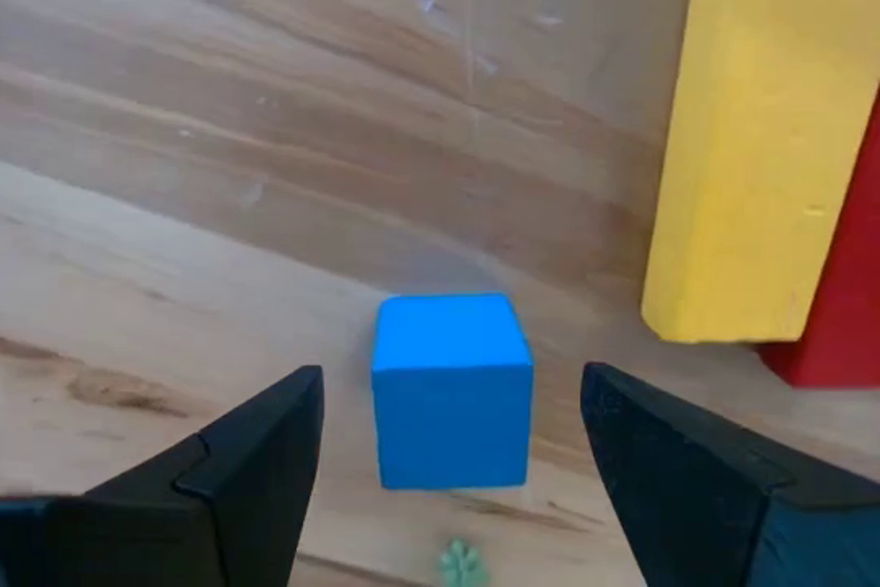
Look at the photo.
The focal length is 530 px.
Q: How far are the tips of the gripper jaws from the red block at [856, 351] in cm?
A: about 8.7 cm
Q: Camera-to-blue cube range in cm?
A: about 10.0 cm
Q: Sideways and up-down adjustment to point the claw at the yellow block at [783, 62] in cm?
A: 5.6 cm right / 6.2 cm up
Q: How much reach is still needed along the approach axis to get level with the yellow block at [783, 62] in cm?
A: about 0.5 cm
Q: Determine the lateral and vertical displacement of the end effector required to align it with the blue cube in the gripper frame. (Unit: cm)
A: 0.2 cm left / 1.0 cm up
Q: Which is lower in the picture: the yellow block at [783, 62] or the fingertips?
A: the fingertips
